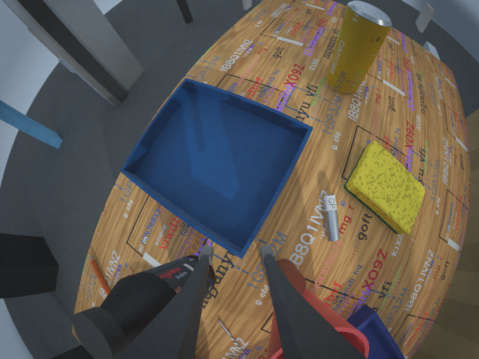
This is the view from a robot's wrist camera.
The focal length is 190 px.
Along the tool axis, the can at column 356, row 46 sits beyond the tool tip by 1.7 cm.
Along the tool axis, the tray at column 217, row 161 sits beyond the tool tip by 8.3 cm.
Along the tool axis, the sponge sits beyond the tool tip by 1.8 cm.
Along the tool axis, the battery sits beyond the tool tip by 3.0 cm.
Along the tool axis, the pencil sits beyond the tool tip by 4.2 cm.
